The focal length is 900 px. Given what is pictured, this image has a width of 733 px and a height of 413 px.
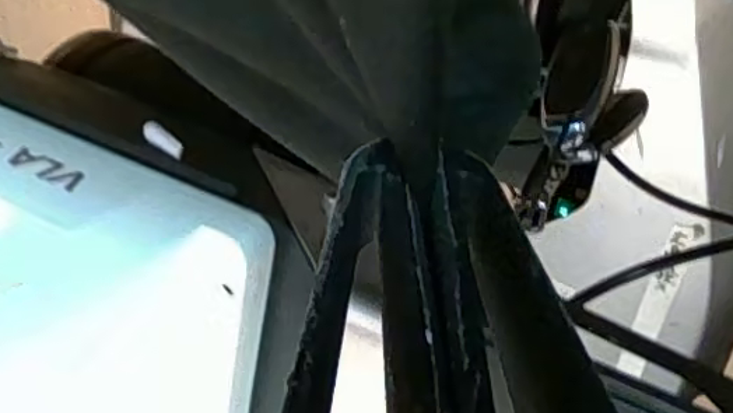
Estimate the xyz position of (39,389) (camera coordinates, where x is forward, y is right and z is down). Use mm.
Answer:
(252, -91, 51)

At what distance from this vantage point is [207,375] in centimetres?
32.4

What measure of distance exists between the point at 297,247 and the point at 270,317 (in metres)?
0.028

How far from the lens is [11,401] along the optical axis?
0.243 m

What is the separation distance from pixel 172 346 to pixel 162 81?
145 millimetres

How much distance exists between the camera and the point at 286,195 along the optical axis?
0.321 meters

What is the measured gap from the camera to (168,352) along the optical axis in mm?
300

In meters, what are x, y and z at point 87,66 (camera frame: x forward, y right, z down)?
(0.412, -0.129, -0.065)

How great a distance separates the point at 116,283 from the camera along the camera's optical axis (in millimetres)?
275

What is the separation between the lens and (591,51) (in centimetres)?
36.2

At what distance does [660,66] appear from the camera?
545 mm

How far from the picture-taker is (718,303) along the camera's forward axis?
659 millimetres

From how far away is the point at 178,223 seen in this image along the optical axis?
0.299 meters

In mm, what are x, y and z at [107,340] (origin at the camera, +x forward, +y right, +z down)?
(271, -78, 40)
